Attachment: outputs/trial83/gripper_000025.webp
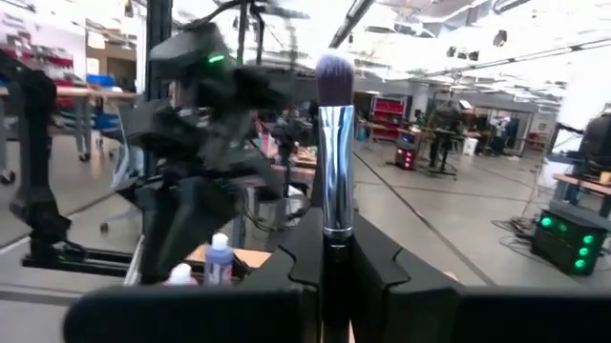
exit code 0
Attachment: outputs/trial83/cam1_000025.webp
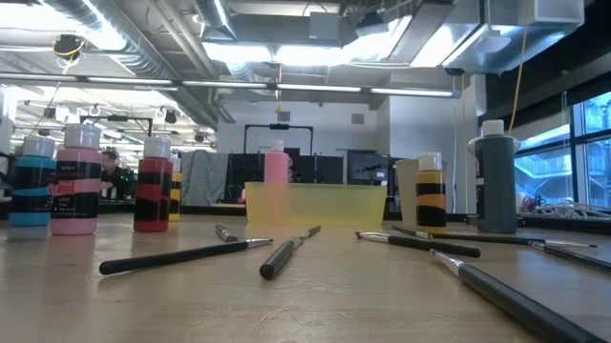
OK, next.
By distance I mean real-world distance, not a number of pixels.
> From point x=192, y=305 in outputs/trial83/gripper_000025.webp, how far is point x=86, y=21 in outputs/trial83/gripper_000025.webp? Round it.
5.5 meters or so.
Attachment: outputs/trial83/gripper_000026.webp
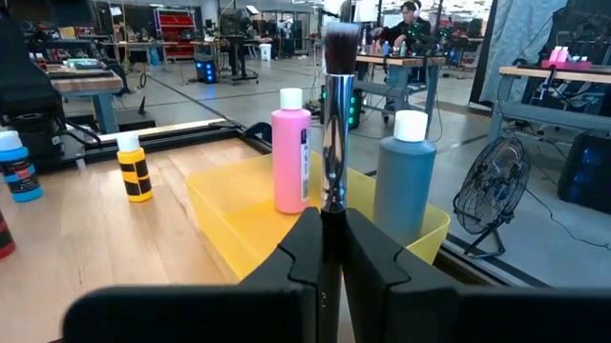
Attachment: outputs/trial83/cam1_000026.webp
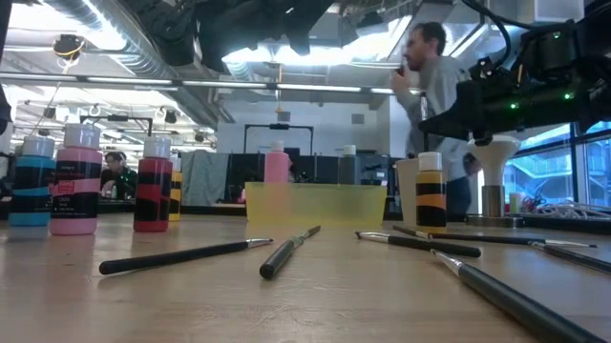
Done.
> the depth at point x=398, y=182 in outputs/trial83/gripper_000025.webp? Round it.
It's 5.1 meters away.
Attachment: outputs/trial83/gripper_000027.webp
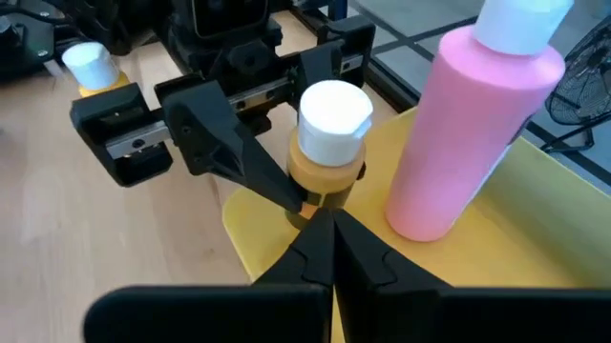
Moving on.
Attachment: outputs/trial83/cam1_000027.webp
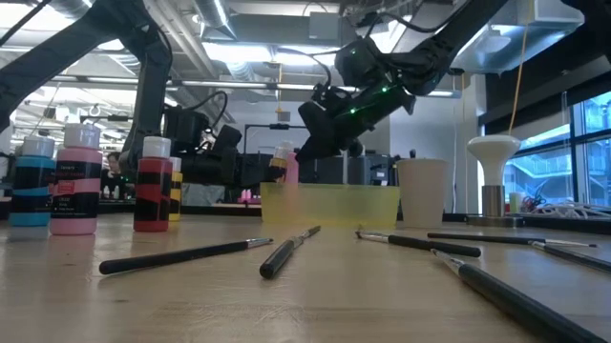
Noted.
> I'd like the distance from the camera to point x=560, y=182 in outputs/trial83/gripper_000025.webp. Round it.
Close to 3.3 meters.
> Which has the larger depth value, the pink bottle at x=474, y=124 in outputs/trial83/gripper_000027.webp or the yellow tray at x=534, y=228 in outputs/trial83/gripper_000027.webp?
I think the yellow tray.
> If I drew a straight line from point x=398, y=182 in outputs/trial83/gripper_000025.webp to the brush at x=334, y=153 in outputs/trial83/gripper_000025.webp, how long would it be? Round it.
5.3 meters or so.
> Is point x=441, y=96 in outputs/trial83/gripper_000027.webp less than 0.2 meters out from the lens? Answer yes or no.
yes
